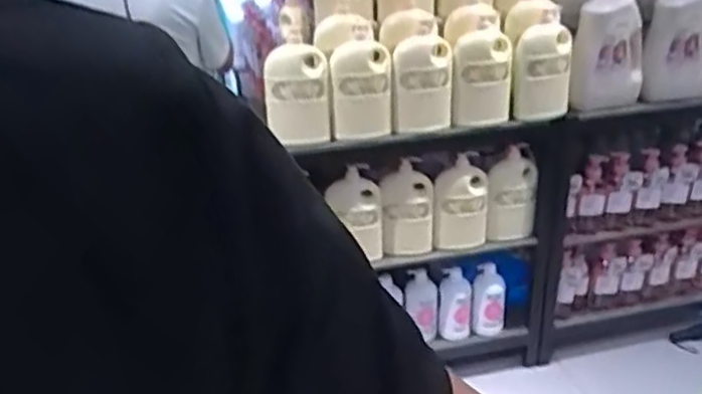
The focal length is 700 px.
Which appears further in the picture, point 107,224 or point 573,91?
point 573,91

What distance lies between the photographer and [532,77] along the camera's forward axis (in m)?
1.889

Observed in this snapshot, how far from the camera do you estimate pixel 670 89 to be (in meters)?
2.196

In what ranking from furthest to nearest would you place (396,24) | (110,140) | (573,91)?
(573,91) → (396,24) → (110,140)

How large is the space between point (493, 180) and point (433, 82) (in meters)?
0.440

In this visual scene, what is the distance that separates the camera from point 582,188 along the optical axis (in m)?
2.183

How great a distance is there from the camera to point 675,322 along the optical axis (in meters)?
2.469

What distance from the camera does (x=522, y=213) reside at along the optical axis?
2107mm

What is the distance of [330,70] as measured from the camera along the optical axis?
72.92 inches

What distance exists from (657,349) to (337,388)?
2.555 metres

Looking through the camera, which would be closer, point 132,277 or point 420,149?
point 132,277

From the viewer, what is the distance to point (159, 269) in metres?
0.205

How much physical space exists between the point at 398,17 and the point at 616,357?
1.467 metres

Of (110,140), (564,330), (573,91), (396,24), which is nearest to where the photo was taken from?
(110,140)

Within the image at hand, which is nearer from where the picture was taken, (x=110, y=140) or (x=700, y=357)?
(x=110, y=140)

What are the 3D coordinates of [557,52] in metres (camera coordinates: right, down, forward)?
(0.538, -0.375, 1.822)

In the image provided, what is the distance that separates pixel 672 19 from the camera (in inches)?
82.61

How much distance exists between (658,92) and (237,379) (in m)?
2.359

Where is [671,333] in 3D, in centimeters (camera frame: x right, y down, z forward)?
(113.2, 48.2, 247.5)

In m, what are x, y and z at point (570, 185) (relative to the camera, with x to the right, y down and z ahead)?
(0.677, -0.036, 2.156)

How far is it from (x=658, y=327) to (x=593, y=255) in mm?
435

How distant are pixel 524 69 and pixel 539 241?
60.3 centimetres

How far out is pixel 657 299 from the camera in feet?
8.014
